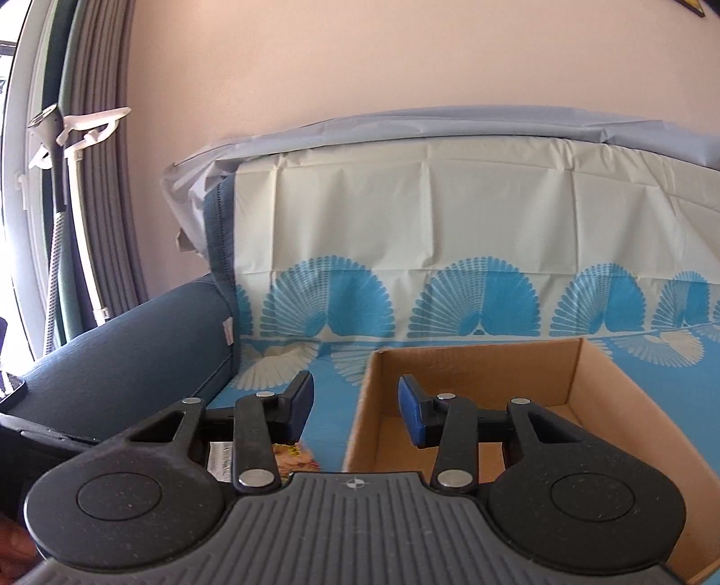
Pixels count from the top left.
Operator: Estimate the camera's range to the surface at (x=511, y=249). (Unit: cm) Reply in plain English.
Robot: Around 59.9 cm.
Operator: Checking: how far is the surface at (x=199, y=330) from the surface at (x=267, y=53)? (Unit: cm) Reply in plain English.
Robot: I get 73.5 cm.
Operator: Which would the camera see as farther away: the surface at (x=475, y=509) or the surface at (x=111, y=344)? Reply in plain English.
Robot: The surface at (x=111, y=344) is more distant.
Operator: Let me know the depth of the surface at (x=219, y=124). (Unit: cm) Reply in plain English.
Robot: The camera is 76.8 cm from the surface at (x=219, y=124).
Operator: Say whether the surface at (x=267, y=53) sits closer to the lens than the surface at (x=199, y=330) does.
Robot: no
